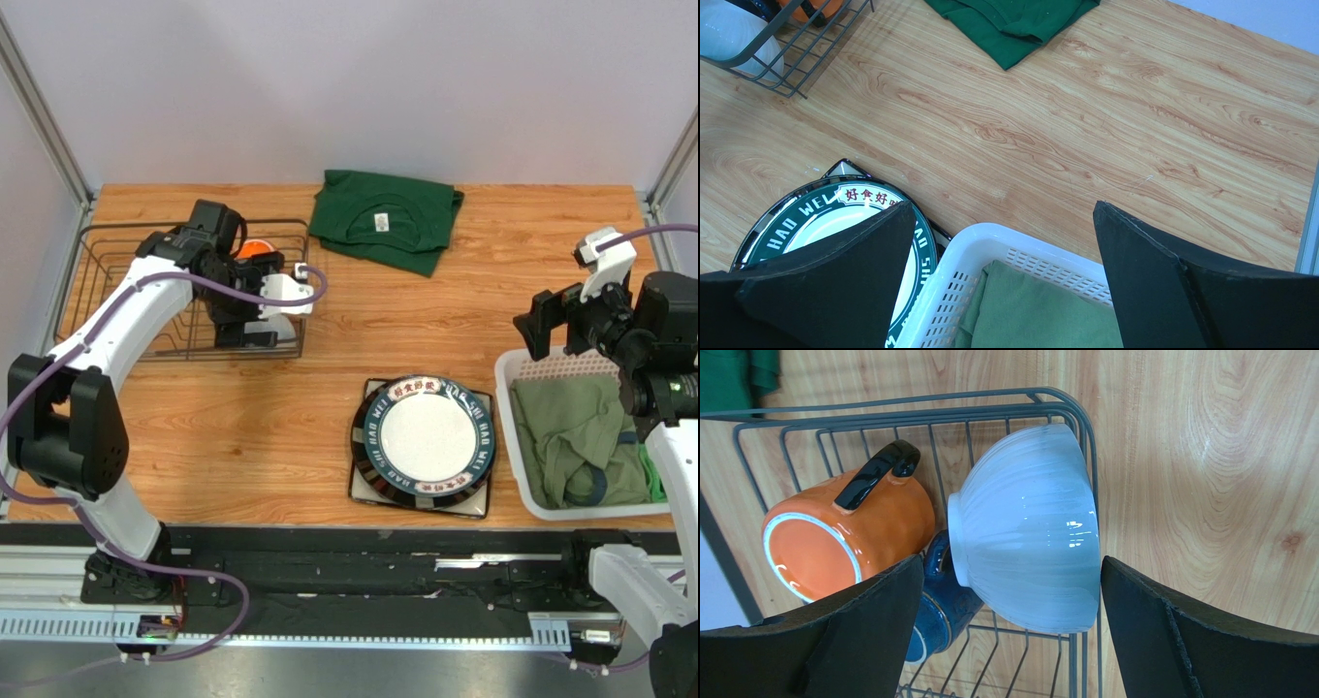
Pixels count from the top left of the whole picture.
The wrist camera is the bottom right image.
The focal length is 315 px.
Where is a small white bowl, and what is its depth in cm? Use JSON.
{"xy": [1027, 528], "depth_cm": 13.4}
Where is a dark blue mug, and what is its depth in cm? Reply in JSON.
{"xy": [939, 615], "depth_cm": 21.9}
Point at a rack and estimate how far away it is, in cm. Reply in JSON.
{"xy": [918, 402], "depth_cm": 25.3}
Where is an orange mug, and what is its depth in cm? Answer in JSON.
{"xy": [846, 535], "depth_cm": 18.4}
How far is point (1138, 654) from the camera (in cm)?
10.5
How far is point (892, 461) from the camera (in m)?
0.204
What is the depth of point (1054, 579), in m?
0.137
